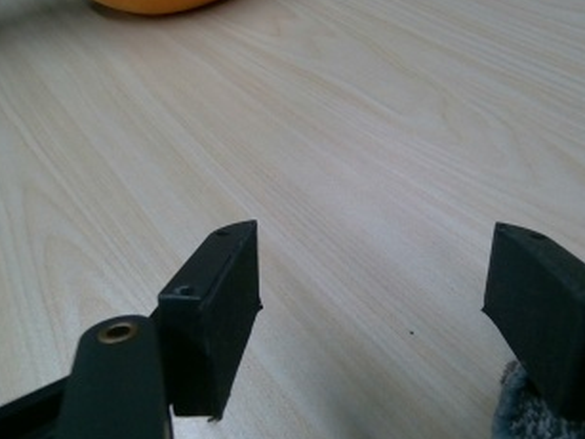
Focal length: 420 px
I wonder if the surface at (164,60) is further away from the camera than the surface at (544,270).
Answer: yes
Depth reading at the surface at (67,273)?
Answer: 18cm
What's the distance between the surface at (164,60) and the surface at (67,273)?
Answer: 15cm
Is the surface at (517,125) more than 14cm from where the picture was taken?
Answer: yes
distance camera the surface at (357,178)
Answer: 18cm
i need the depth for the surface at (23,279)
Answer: 18cm
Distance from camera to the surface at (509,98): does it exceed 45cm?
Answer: no
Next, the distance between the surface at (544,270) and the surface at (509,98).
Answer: 15cm
